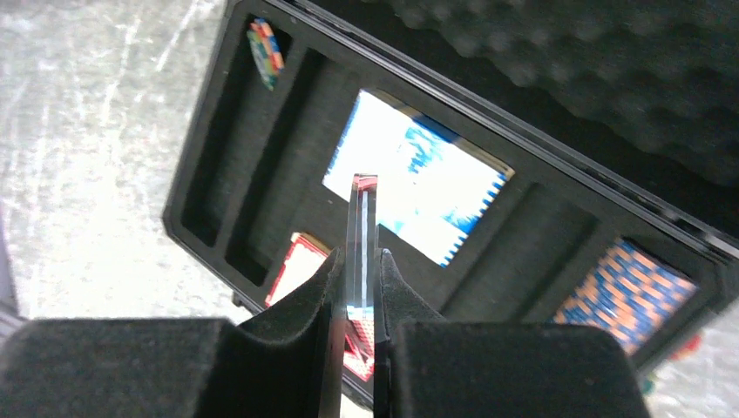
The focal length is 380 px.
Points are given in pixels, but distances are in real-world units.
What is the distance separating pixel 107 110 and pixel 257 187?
23.6cm

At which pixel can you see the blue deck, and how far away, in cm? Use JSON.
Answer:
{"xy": [418, 188], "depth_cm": 21.1}

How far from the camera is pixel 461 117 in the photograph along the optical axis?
0.208 metres

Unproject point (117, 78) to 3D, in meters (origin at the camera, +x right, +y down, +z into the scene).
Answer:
(-0.259, -0.129, 0.374)

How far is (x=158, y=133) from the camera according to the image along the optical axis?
1.211 ft

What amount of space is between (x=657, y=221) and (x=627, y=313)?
0.047 m

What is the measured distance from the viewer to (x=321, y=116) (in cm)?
26.1

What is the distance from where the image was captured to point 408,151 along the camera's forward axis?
0.679ft

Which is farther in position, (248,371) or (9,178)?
(9,178)

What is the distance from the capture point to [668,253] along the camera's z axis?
0.184 m

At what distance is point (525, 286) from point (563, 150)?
3.53 inches

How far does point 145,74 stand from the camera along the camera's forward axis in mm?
359

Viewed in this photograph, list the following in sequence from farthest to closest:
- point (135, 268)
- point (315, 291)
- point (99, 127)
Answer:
point (135, 268)
point (99, 127)
point (315, 291)

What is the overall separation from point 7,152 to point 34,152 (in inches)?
2.28

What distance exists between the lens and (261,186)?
0.928 feet

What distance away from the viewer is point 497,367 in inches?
1.22

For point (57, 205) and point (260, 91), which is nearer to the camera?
point (260, 91)

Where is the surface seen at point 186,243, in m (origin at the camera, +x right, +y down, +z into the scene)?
(-0.156, 0.030, 0.310)
